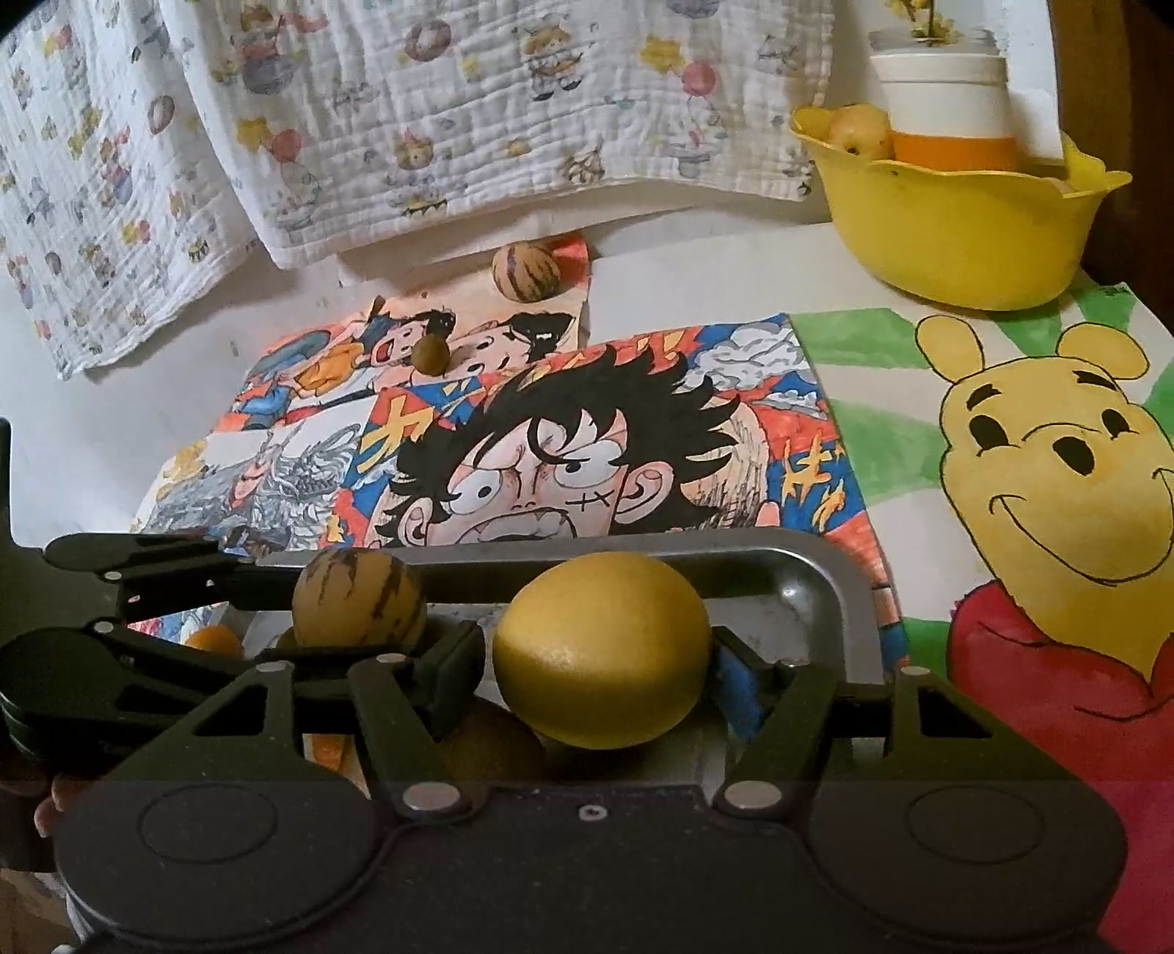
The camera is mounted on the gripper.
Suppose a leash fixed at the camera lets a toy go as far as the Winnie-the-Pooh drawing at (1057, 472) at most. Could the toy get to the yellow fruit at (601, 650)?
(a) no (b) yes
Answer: b
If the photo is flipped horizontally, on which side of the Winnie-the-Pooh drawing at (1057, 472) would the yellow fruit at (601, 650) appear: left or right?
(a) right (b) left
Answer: a
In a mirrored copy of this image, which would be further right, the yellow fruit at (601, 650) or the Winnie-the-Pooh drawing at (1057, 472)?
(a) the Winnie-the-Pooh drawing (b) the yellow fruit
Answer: b
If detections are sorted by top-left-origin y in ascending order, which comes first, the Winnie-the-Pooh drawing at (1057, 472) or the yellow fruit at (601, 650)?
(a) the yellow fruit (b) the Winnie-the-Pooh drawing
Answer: b
